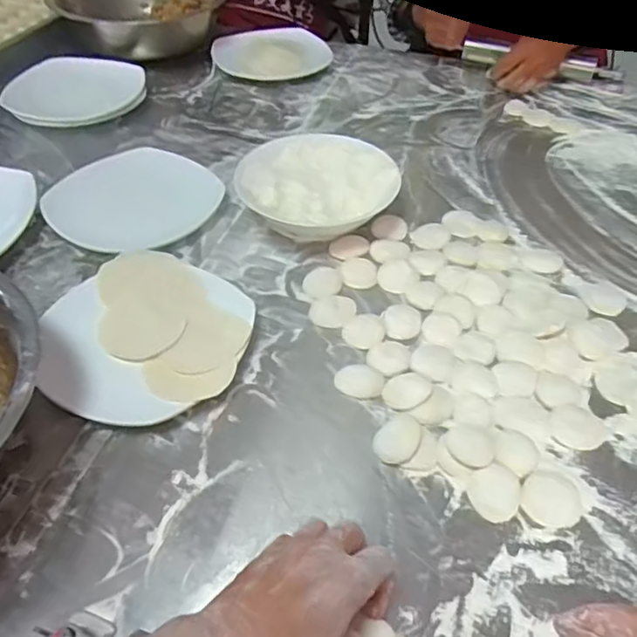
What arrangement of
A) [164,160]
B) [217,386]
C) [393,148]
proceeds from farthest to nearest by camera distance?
[393,148] → [164,160] → [217,386]

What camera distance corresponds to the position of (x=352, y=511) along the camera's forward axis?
434 mm

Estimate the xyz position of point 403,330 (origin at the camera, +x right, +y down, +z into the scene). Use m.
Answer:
(0.078, 0.011, 0.555)

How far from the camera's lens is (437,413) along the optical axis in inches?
19.23

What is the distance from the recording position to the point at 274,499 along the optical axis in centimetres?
44.0

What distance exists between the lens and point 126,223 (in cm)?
66.9

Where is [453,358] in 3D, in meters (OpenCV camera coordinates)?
(0.119, 0.035, 0.532)

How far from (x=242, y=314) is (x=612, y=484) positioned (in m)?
0.329

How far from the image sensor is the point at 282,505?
1.429ft

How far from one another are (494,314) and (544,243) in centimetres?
15.0

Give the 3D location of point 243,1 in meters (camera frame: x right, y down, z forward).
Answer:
(-0.152, -0.648, 1.234)

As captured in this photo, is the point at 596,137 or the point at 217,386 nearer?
the point at 217,386

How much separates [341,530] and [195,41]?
893 millimetres

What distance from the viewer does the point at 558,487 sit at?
1.481ft

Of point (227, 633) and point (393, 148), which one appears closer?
point (227, 633)

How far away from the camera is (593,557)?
0.418 m

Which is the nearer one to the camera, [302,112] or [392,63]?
[302,112]

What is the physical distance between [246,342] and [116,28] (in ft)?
2.277

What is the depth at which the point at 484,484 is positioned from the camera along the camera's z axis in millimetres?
448

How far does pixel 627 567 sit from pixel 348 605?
0.221 m

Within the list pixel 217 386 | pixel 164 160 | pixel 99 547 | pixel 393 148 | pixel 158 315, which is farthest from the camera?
pixel 393 148

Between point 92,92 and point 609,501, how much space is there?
81.7 cm

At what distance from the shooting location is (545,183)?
2.453ft
